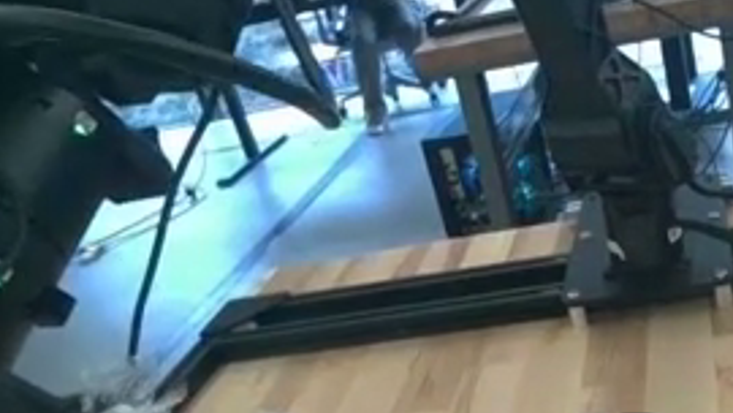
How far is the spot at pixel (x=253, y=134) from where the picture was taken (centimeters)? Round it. Somewhere near 495 cm.
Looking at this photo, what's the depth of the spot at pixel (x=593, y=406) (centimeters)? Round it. 53 cm from the camera.
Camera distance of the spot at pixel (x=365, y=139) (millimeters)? Approximately 4498 mm.
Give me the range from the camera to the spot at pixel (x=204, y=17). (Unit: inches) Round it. I'd say 13 in.
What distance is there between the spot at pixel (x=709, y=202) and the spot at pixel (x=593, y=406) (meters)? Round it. I get 0.21 m.
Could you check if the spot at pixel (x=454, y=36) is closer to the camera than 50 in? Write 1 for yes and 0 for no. 0
